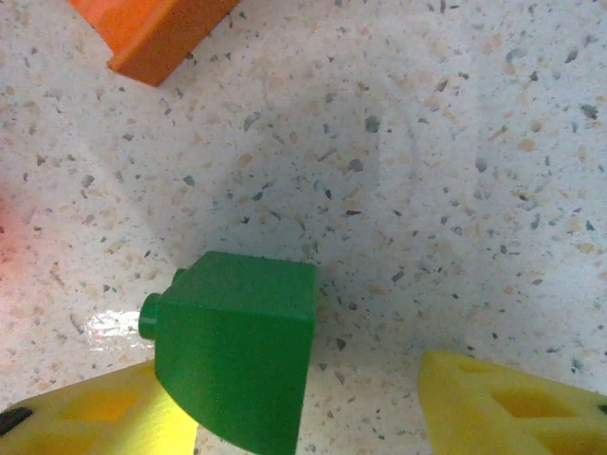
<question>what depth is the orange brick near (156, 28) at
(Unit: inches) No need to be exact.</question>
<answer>3 inches</answer>
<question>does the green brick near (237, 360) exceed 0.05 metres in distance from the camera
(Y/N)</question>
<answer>Y</answer>
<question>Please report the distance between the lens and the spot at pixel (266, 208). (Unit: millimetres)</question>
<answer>93 millimetres</answer>
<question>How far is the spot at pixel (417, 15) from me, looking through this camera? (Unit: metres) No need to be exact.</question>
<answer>0.08 metres</answer>
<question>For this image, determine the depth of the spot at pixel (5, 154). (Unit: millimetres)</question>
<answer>92 millimetres</answer>
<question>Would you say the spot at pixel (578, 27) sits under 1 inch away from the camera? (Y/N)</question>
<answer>N</answer>
